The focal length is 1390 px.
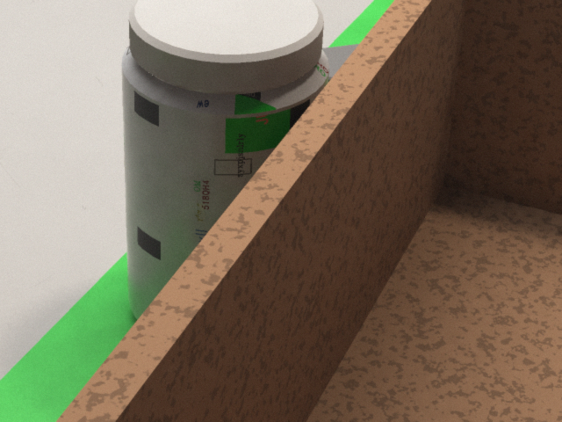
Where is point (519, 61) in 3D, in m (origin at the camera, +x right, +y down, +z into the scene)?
(0.100, -0.063, 0.584)

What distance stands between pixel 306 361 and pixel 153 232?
2.94 inches

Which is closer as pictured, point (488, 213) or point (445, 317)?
point (445, 317)

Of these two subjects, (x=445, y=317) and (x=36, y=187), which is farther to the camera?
(x=36, y=187)

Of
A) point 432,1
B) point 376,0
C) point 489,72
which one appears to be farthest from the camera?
point 376,0

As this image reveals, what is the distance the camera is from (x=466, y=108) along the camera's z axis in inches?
23.83

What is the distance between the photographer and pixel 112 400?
332 mm

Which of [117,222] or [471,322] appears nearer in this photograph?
[471,322]

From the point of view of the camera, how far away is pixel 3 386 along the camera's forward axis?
512mm

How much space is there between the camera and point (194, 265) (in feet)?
1.237

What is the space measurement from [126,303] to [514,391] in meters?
0.156

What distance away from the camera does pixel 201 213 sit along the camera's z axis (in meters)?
0.488

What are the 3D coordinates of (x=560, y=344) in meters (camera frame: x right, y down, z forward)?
(0.109, 0.052, 0.540)

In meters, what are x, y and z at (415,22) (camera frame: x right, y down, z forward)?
(0.049, -0.068, 0.505)

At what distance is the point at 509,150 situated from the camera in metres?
0.608

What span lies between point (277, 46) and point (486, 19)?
147 millimetres

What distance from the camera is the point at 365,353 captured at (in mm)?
531

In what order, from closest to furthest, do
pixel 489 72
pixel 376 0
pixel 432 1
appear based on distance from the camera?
1. pixel 432 1
2. pixel 489 72
3. pixel 376 0

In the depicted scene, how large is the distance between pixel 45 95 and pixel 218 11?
0.232m

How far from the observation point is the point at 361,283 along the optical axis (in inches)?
20.71

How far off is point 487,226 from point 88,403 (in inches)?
12.15

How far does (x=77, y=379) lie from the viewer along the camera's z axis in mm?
517

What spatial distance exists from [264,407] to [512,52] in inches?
8.50
